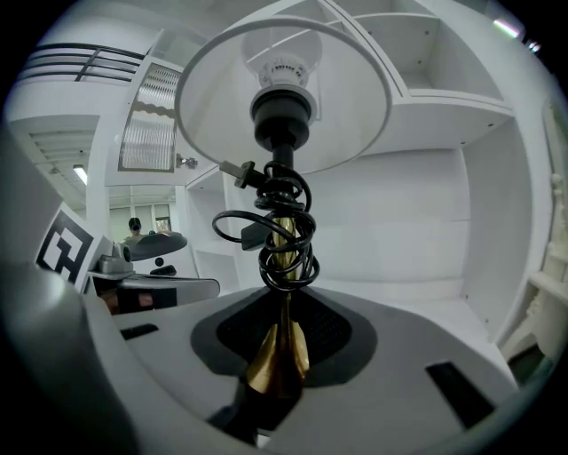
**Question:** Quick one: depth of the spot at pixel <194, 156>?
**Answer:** About 47.7 cm.

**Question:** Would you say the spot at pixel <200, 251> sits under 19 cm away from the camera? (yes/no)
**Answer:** No.

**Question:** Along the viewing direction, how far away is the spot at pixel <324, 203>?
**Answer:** About 45.5 cm.

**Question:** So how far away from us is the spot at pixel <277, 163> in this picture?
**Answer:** About 9.7 cm.

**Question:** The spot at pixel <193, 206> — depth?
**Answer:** About 47.2 cm.

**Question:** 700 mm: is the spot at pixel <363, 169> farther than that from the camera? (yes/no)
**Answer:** No.

